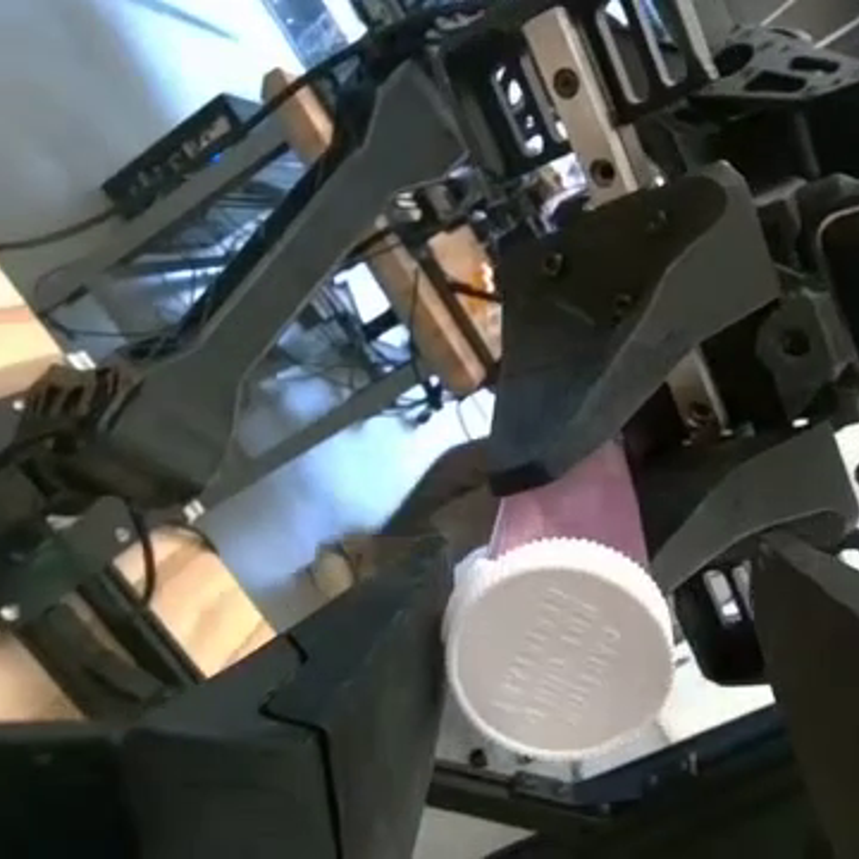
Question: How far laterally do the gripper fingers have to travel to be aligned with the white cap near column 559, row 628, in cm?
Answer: Left: 0.7 centimetres

